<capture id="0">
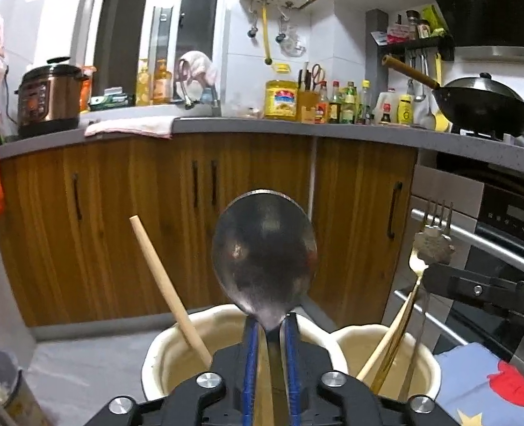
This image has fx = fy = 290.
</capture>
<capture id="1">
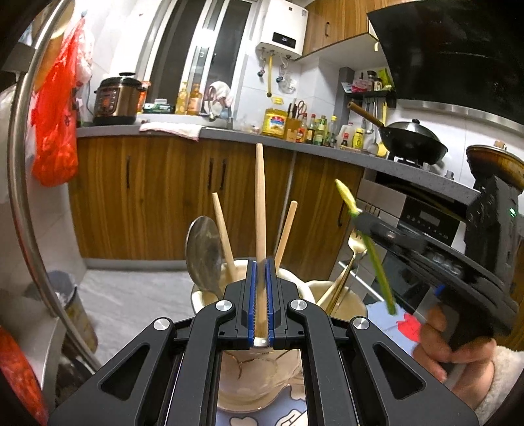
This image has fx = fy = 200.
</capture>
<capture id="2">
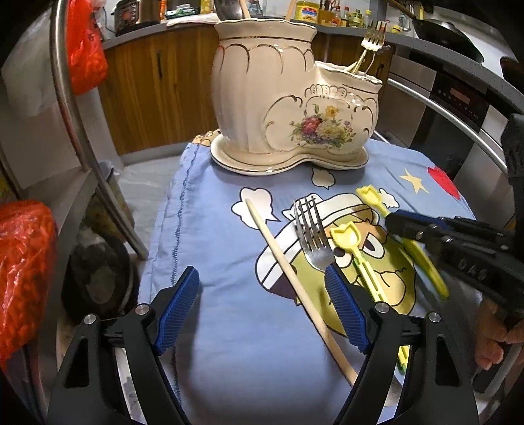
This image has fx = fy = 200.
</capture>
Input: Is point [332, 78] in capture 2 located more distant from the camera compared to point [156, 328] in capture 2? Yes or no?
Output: Yes
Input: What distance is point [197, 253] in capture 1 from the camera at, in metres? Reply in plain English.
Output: It's about 0.116 meters away.
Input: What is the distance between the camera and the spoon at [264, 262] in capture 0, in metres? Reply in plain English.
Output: 0.119 meters or so.
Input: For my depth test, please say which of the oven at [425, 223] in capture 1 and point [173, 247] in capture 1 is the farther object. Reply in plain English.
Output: Point [173, 247] in capture 1, it's more distant.
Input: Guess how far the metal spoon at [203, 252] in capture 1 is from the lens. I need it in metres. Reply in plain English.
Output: Somewhere near 0.119 meters.
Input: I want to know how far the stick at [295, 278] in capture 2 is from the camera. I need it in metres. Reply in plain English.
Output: The stick at [295, 278] in capture 2 sits about 0.136 meters away.
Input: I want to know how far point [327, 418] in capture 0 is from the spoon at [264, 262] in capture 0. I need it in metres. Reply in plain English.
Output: They're about 0.070 meters apart.
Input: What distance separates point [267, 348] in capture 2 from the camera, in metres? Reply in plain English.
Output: 0.104 meters.
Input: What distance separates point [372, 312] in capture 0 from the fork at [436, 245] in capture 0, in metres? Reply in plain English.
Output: Looks like 0.698 meters.
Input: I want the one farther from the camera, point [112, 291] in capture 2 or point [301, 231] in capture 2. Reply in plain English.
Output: Point [112, 291] in capture 2, I'd say.
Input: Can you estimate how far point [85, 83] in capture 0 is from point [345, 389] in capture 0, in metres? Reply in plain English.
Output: Straight line: 1.671 meters.
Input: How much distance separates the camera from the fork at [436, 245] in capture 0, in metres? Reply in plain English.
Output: Maybe 0.174 meters.
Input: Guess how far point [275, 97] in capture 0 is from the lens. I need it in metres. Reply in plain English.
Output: Maybe 1.331 meters.
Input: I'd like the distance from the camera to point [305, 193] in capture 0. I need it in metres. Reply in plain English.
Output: Estimated at 1.098 meters.
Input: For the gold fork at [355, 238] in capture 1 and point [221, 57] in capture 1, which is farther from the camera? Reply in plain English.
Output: Point [221, 57] in capture 1 is the farther one.
